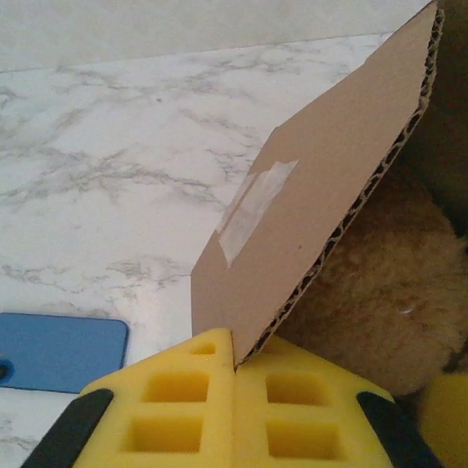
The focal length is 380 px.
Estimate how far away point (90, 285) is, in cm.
40.8
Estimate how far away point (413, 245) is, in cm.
16.2
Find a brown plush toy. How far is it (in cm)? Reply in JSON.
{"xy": [386, 312], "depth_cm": 16.2}
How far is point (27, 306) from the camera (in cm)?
40.3
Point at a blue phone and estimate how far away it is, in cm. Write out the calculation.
Location: (31, 351)
Opposite edges: (48, 390), (53, 316)
Apparent span = √((53 − 48)² + (390 − 316)²) = 74 px
Physical span ≈ 7.0 cm
Depth = focal length × physical span ÷ apparent span = 380 × 7.0 ÷ 74 = 35.9 cm
